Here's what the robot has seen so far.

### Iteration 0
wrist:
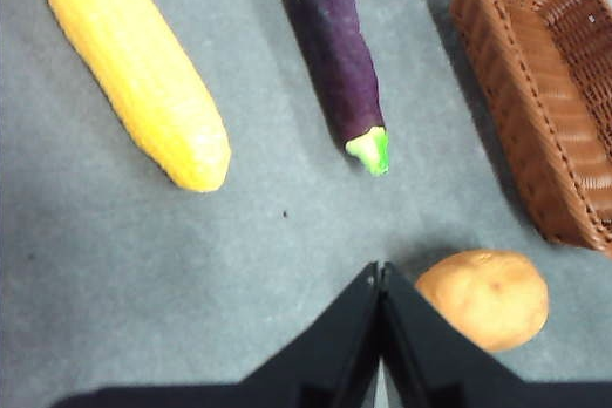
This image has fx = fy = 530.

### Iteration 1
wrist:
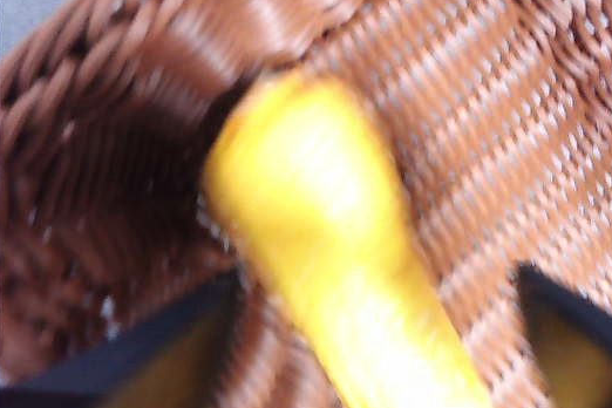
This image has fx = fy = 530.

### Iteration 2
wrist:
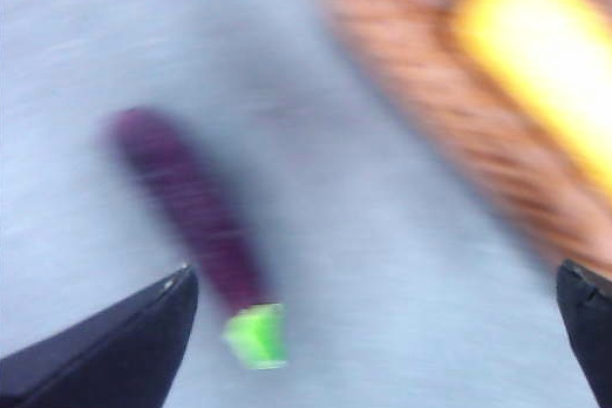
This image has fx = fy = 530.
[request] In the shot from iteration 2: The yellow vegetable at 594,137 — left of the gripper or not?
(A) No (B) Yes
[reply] (A)
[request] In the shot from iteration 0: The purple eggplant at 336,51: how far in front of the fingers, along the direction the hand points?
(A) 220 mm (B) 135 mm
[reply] (A)
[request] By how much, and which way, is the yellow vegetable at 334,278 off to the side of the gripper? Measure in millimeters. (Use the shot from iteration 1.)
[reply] left by 18 mm
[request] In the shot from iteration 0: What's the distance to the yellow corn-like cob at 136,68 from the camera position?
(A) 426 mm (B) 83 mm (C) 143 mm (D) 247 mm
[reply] (D)
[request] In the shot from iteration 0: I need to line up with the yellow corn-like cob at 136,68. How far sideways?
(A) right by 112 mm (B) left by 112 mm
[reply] (B)
